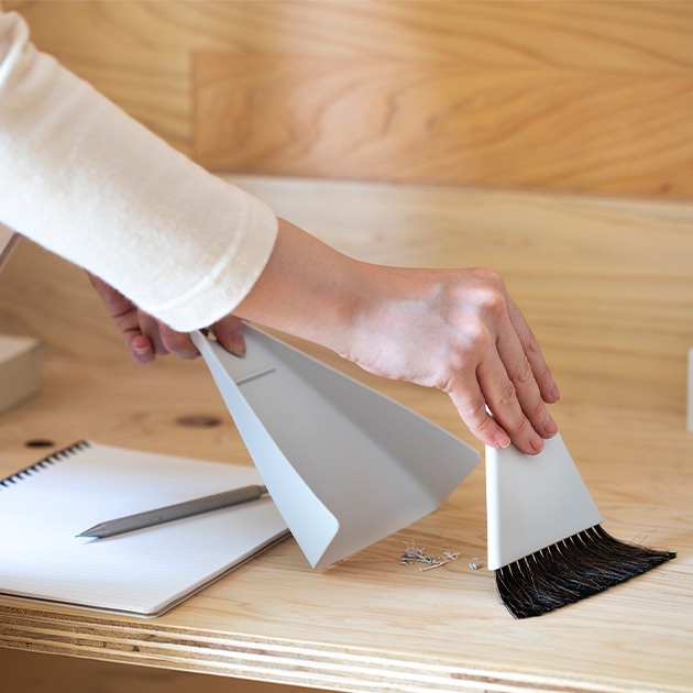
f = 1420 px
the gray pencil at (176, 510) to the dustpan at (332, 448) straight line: 11.6 centimeters
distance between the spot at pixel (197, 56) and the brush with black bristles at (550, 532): 57.2 centimeters
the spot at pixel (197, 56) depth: 123.3 centimeters
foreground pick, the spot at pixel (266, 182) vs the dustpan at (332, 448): The dustpan at (332, 448)
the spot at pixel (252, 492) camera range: 96.4 centimeters
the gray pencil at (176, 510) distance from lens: 93.5 centimeters
